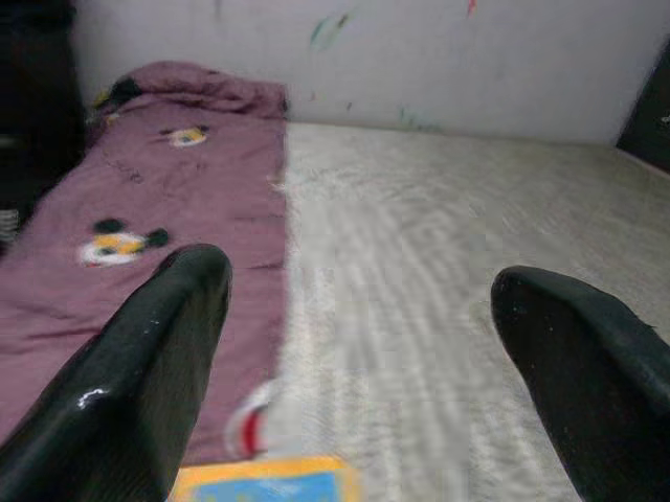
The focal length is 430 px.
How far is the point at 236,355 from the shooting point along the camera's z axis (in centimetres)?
50.2

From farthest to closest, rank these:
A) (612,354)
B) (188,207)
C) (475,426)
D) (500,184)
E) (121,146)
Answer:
1. (500,184)
2. (121,146)
3. (188,207)
4. (475,426)
5. (612,354)

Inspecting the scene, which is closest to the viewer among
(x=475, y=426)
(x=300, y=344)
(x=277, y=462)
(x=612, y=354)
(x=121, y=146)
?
(x=612, y=354)

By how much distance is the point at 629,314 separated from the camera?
0.070 meters

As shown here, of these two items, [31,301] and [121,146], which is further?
[121,146]

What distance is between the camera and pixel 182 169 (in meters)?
0.882

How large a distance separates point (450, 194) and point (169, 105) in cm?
78.0

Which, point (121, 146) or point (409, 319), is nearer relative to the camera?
point (409, 319)

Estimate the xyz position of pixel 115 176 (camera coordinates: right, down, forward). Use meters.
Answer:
(-0.431, -0.145, 0.828)

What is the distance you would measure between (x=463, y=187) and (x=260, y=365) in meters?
0.742

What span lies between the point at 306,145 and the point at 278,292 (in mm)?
631

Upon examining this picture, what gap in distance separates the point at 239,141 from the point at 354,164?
289mm

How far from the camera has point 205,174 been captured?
34.65 inches

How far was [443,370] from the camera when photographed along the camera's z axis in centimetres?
54.4

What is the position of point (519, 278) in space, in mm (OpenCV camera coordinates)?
(40, 6, 91)

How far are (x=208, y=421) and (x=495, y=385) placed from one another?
0.347 m

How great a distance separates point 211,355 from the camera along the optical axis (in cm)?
9.4

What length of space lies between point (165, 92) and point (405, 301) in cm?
91.1

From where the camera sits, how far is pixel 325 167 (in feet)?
3.410

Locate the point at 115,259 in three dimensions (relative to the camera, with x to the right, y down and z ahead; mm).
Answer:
(-332, 15, 637)

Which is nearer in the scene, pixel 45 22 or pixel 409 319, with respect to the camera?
pixel 409 319

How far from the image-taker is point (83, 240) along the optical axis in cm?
67.1

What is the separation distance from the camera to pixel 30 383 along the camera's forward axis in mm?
444
